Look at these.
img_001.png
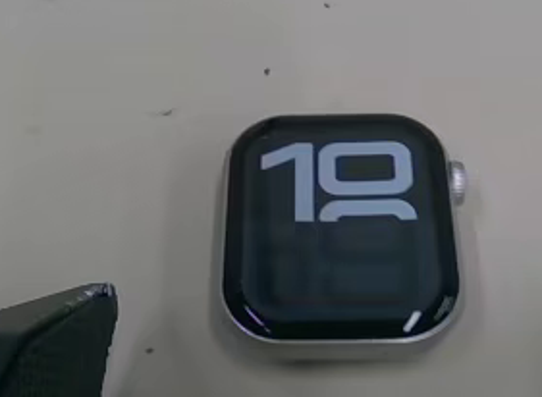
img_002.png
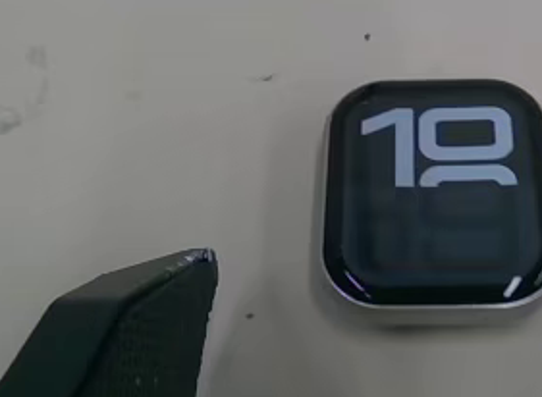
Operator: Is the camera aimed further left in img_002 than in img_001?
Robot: Yes
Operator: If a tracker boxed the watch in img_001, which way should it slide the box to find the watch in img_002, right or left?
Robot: Right
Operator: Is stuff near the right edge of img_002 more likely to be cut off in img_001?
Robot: No
